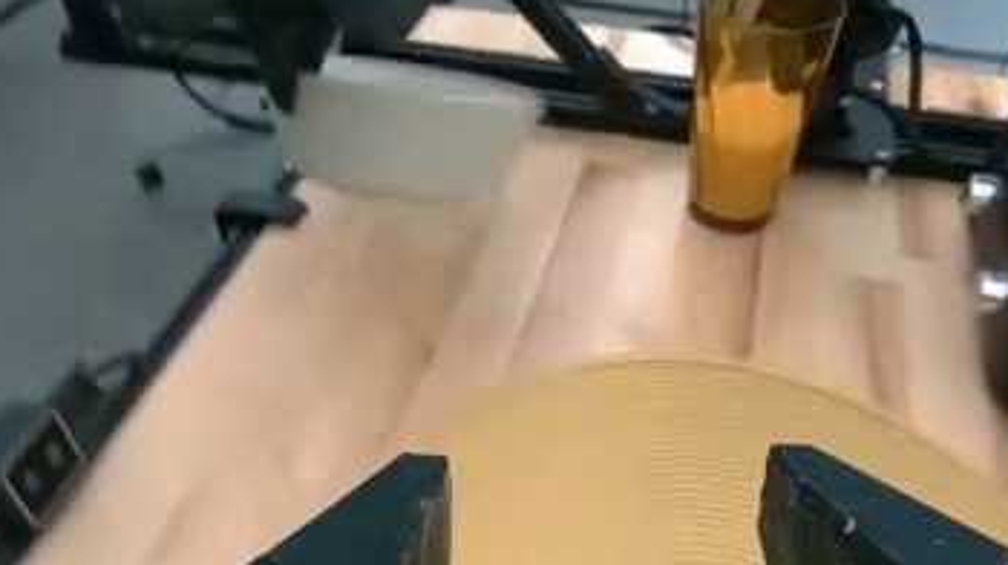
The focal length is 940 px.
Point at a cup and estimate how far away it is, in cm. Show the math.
Location: (750, 50)
Opposite edges: (695, 96), (810, 103)
Size in the image = sqrt((810 - 695)**2 + (103 - 96)**2) = 115 px
True size ~ 7.1 cm
Depth = focal length * true size / size in the image = 940 * 7.1 / 115 = 58.0 cm
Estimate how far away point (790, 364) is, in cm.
55.8
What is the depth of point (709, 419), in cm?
52.4
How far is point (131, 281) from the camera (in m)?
1.87
